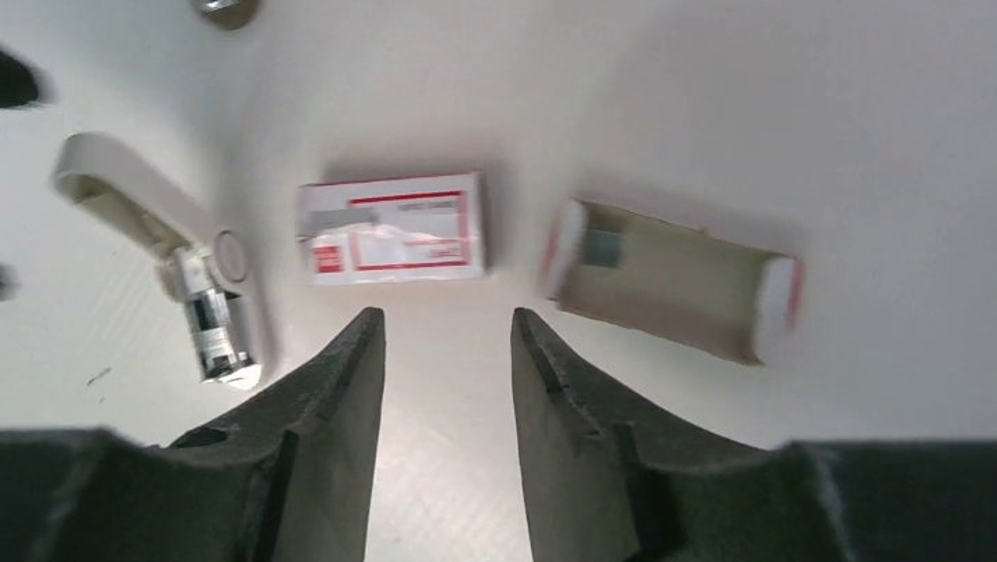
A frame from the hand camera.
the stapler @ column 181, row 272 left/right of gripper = left
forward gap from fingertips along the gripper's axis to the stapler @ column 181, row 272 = 5.5 cm
